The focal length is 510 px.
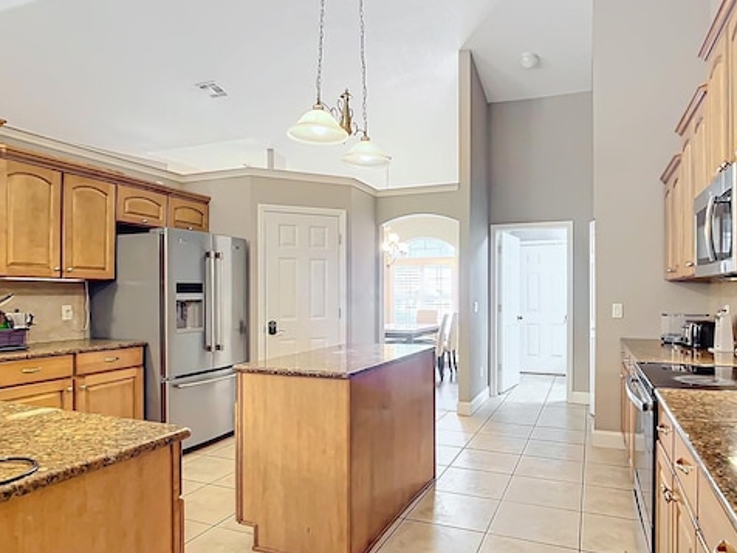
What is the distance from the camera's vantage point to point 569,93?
576cm

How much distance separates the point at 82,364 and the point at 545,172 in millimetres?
4960

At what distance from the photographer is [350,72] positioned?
558 cm

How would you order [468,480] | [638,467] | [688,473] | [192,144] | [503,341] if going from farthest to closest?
[192,144] > [503,341] > [468,480] > [638,467] > [688,473]

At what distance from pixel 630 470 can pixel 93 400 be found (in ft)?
11.9

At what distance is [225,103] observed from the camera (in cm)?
612

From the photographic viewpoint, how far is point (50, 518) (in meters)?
1.08

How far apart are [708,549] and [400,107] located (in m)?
6.16

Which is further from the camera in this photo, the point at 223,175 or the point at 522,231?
the point at 522,231

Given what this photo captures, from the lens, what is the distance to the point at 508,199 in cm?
600

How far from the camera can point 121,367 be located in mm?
3851

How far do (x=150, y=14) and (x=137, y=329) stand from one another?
2707mm

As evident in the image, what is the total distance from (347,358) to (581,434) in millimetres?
2709

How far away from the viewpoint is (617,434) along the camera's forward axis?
399cm

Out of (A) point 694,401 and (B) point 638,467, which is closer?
(A) point 694,401

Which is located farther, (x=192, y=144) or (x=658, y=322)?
(x=192, y=144)

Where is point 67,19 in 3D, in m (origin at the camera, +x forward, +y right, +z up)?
(4.51, -2.55, 2.18)

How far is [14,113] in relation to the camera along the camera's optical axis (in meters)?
5.81

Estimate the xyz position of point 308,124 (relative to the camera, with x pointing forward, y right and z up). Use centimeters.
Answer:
(318, -36, 94)

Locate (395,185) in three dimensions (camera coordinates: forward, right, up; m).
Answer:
(9.90, 0.55, 1.77)

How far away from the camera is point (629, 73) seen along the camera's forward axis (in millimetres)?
4111

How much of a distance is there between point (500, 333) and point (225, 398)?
3.28m

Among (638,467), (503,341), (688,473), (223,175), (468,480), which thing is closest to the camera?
(688,473)
